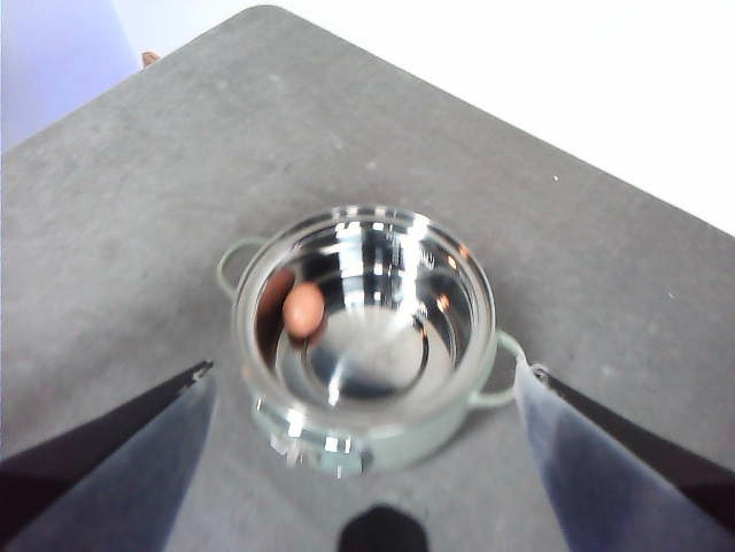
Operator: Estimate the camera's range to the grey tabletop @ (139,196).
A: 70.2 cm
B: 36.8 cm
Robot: A: 70.2 cm
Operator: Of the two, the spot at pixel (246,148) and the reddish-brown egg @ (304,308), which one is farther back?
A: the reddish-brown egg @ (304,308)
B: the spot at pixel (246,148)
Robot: B: the spot at pixel (246,148)
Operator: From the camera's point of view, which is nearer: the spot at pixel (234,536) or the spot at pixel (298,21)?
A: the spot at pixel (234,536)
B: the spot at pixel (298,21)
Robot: A: the spot at pixel (234,536)
